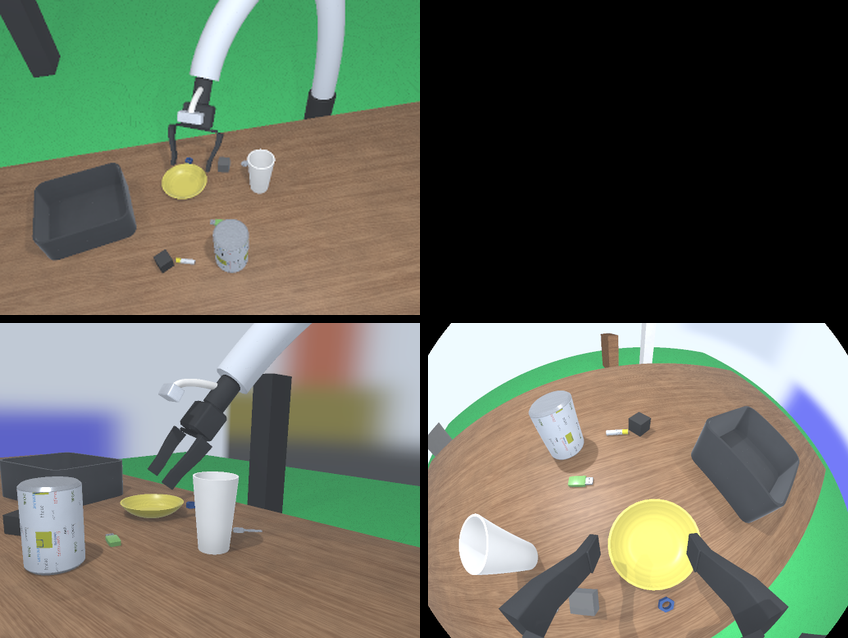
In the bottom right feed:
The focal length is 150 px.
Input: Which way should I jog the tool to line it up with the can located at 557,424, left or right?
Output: Left
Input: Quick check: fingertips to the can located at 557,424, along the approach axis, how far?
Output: 3.0 inches
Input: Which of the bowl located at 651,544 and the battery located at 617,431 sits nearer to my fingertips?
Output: The bowl
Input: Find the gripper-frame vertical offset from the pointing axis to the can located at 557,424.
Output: 5.3 inches up
